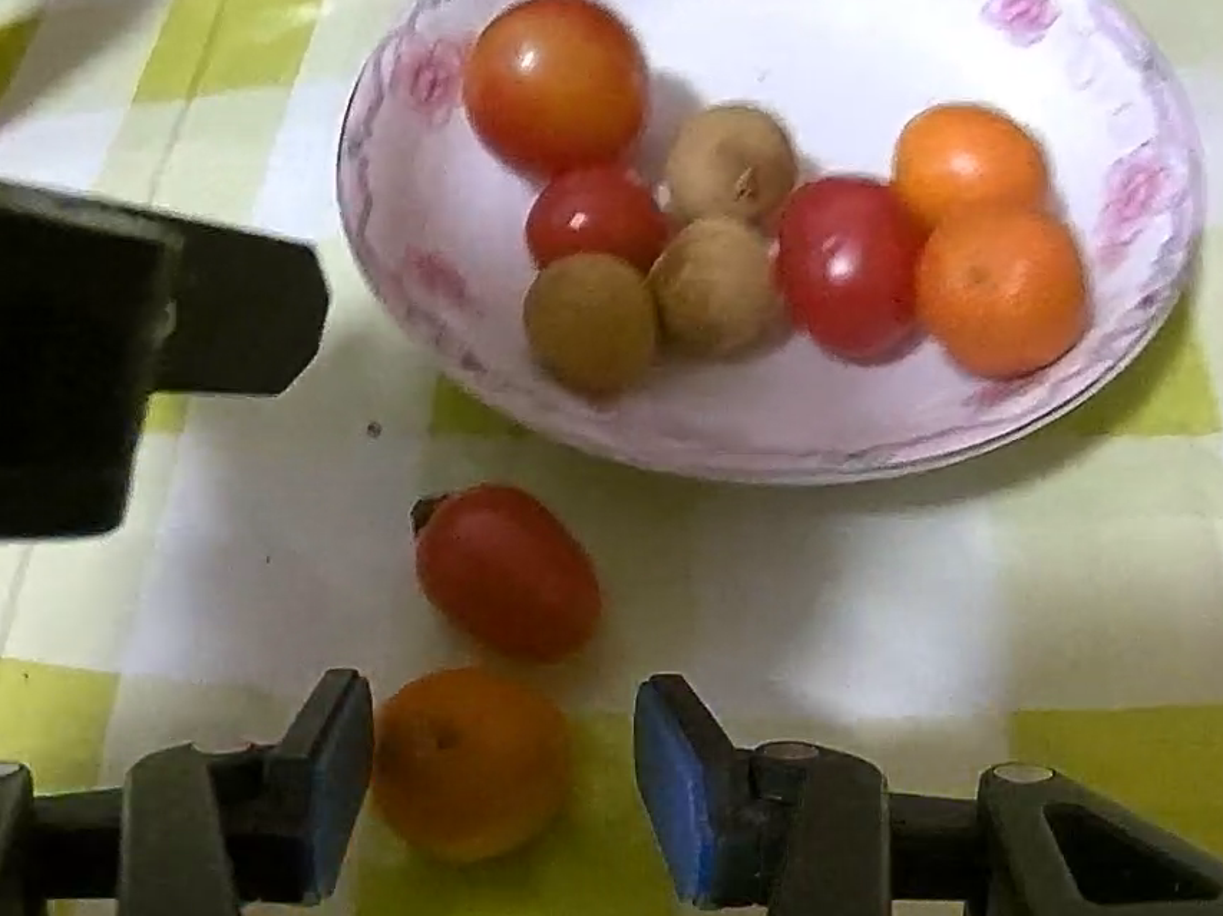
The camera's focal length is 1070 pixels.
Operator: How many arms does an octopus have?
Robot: An octopus has eight arms.
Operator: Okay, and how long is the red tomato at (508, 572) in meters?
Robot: 0.037 metres.
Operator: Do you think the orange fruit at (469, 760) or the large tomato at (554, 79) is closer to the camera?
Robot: The orange fruit is nearer.
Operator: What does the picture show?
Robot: A gripper reaches toward an orange fruit beside a red one on a checked tablecloth, near a floral-patterned bowl holding red, orange and brown fruits.
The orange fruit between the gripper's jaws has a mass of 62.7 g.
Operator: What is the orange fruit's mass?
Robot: 62.7 g
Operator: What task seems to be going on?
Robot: The gripper seems to be picking up fruit from the table, perhaps to put it in the bowl.
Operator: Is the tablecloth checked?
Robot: Yes, the tablecloth has a checked pattern.
